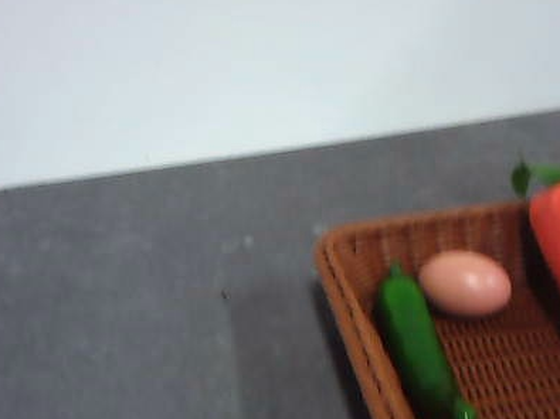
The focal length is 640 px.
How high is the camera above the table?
281 millimeters
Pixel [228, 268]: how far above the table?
0 millimeters
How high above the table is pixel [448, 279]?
49 millimeters
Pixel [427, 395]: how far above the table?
32 millimeters
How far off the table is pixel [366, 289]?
34 millimeters
